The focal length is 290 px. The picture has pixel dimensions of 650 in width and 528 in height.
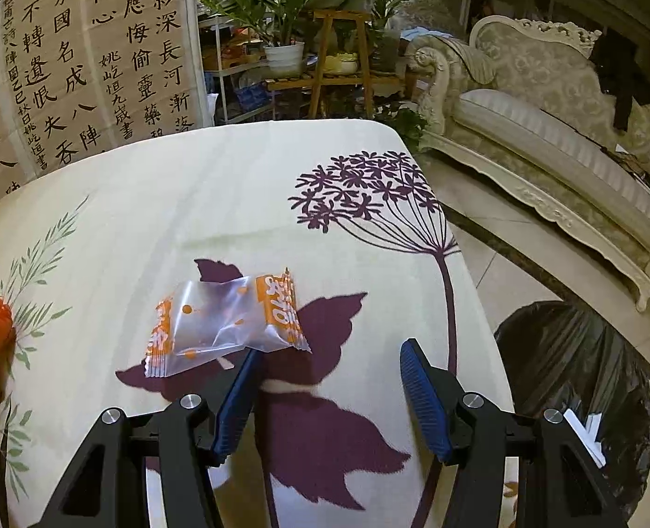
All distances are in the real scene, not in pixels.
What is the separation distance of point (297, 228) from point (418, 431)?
131mm

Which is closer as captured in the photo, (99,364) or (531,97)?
(99,364)

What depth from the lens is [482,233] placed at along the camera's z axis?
110.2 cm

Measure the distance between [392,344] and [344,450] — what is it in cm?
5.3

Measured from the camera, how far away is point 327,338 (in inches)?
5.07

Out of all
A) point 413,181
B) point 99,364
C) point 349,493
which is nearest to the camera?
point 349,493

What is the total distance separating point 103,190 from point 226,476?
280mm

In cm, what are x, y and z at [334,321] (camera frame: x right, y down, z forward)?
(0.4, 2.7, 13.5)

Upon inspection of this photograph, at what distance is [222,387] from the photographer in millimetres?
82

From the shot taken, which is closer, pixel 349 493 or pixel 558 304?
pixel 349 493

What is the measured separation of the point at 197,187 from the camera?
0.21m

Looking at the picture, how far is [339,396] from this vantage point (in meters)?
0.11

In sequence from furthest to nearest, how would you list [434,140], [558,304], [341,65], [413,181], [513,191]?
[434,140]
[513,191]
[341,65]
[558,304]
[413,181]

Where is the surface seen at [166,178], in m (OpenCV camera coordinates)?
(-0.144, -0.079, 0.225)

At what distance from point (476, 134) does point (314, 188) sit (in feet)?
4.36

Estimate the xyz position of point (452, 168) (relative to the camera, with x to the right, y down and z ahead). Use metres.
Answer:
(0.698, -0.537, 1.421)

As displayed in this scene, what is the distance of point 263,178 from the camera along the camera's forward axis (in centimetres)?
21.4

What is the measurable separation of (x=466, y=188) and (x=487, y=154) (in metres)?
0.21

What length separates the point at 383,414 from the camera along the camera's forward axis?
10.5cm

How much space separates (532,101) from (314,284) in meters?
1.93

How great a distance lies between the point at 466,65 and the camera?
103.4 centimetres

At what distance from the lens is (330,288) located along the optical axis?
14.7 cm

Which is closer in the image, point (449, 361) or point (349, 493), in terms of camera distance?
point (349, 493)
